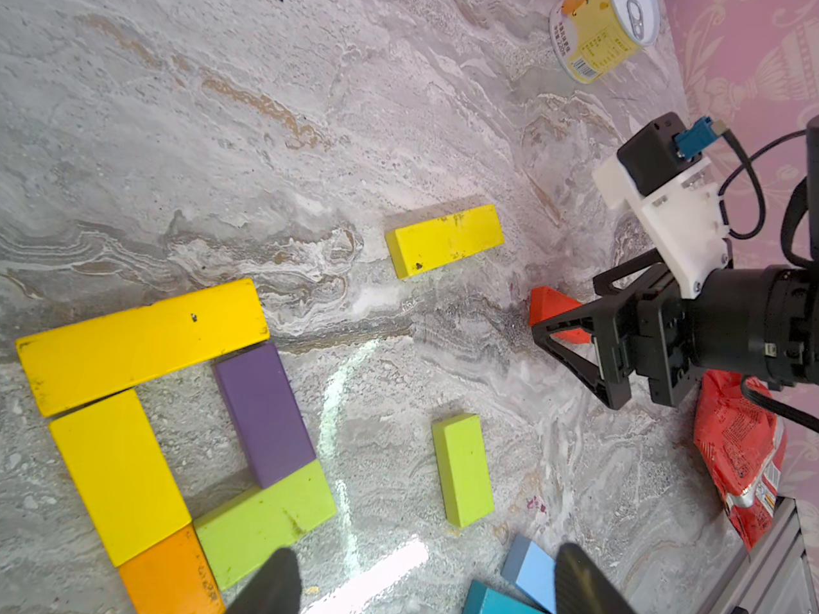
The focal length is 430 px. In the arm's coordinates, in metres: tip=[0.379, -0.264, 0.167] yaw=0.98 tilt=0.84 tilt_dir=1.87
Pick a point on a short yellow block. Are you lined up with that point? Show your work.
Short yellow block: at (106, 437)
Where the gripper would land if lowered straight down: (263, 472)
Error right in the image ~ -0.062 m
Error up in the image ~ 0.019 m
Image right, in the arm's axes = (cos(yaw), sin(yaw)) = (cos(0.98), sin(0.98)) = (0.557, 0.830)
Image up, in the arm's axes = (-sin(yaw), cos(yaw)) = (-0.830, 0.557)
Move = error right * image right + error up * image up = -0.062 * (0.557, 0.830) + 0.019 * (-0.830, 0.557) = (-0.050, -0.041) m
Target = tip + move = (0.379, -0.264) + (-0.050, -0.041) = (0.329, -0.305) m
Length of the move = sqrt((-0.050)**2 + (-0.041)**2) = 0.065 m
Lined up (within 0.02 m)? 0.065 >= 0.02, so no
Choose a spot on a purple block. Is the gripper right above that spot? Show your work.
Purple block: at (251, 376)
Where the gripper would land if lowered straight down: (263, 472)
Error right in the image ~ -0.008 m
Error up in the image ~ 0.043 m
Image right, in the arm's axes = (cos(yaw), sin(yaw)) = (cos(0.98), sin(0.98)) = (0.557, 0.830)
Image up, in the arm's axes = (-sin(yaw), cos(yaw)) = (-0.830, 0.557)
Move = error right * image right + error up * image up = -0.008 * (0.557, 0.830) + 0.043 * (-0.830, 0.557) = (-0.040, 0.017) m
Target = tip + move = (0.379, -0.264) + (-0.040, 0.017) = (0.339, -0.247) m
Length of the move = sqrt((-0.040)**2 + 0.017**2) = 0.043 m
Lined up (within 0.02 m)? 0.043 >= 0.02, so no
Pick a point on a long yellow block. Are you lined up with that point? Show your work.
Long yellow block: at (88, 360)
Where the gripper would land if lowered straight down: (263, 472)
Error right in the image ~ -0.071 m
Error up in the image ~ 0.048 m
Image right, in the arm's axes = (cos(yaw), sin(yaw)) = (cos(0.98), sin(0.98)) = (0.557, 0.830)
Image up, in the arm's axes = (-sin(yaw), cos(yaw)) = (-0.830, 0.557)
Move = error right * image right + error up * image up = -0.071 * (0.557, 0.830) + 0.048 * (-0.830, 0.557) = (-0.079, -0.032) m
Target = tip + move = (0.379, -0.264) + (-0.079, -0.032) = (0.300, -0.296) m
Length of the move = sqrt((-0.079)**2 + (-0.032)**2) = 0.085 m
Lined up (within 0.02 m)? 0.085 >= 0.02, so no
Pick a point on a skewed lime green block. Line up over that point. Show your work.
Skewed lime green block: at (456, 432)
Where the gripper would land if lowered straight down: (263, 472)
Error right in the image ~ 0.118 m
Error up in the image ~ 0.011 m
Image right, in the arm's axes = (cos(yaw), sin(yaw)) = (cos(0.98), sin(0.98)) = (0.557, 0.830)
Image up, in the arm's axes = (-sin(yaw), cos(yaw)) = (-0.830, 0.557)
Move = error right * image right + error up * image up = 0.118 * (0.557, 0.830) + 0.011 * (-0.830, 0.557) = (0.057, 0.104) m
Target = tip + move = (0.379, -0.264) + (0.057, 0.104) = (0.436, -0.160) m
Length of the move = sqrt(0.057**2 + 0.104**2) = 0.119 m
Lined up to begin with (within 0.02 m)? 0.119 >= 0.02, so no
